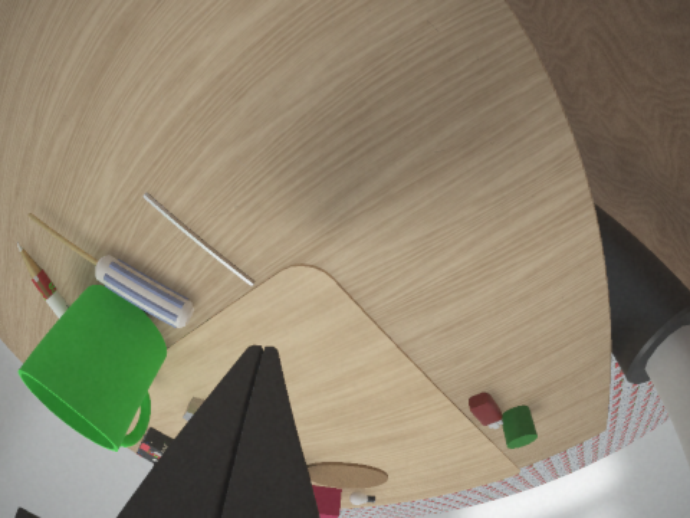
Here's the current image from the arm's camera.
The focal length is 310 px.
In the comparison of the driver bit @ 199,239 and the screwdriver @ 134,285, the gripper's nearest is the driver bit.
The arm's lateral step to align the jaws with the coaster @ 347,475 is 0.028 metres to the right.
The mug appears at a camera distance of 0.129 metres.
Moving straight along its axis, the tool tip reaches the level of the marker after 0.055 metres.
Along the tool axis, the coaster sits beyond the tool tip by 0.045 metres.
The plug lies to the gripper's right.
With the gripper as reference, the marker sits to the left.
